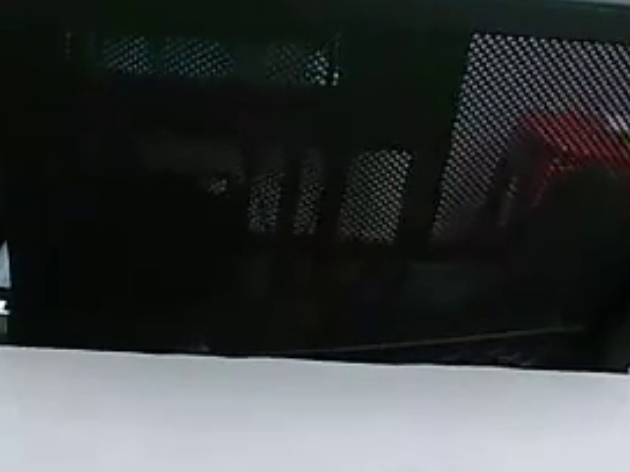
In this picture, how far from the camera is the spot at 566,116?
About 60.0 centimetres from the camera.
How far does the camera sit from the spot at 165,431?
Roughly 44.4 centimetres.
How far away from the viewer does the spot at 429,181 sit?
62.3 centimetres.
From this vantage point, how far off is the spot at 128,156?
It's about 60.5 centimetres away.
